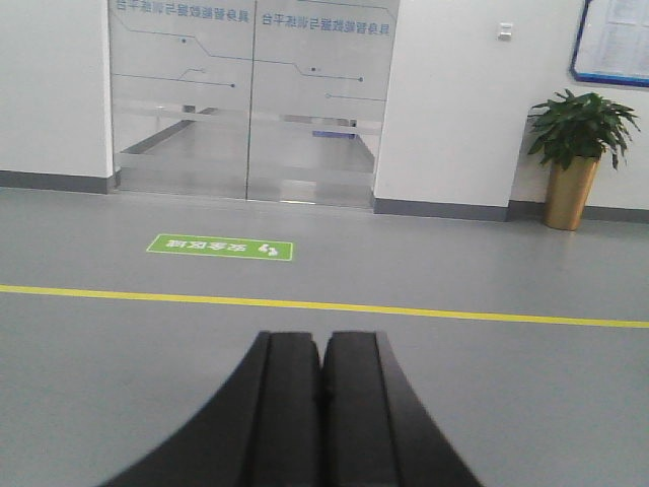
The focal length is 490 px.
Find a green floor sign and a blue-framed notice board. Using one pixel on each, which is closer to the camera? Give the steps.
Green floor sign: pixel (165, 244), depth: about 262.3 cm
Blue-framed notice board: pixel (611, 48), depth: about 345.7 cm
Comparison: 262.3 < 345.7
Answer: green floor sign
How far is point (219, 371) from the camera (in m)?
1.63
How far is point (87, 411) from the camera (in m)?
1.42
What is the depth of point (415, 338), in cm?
194.2
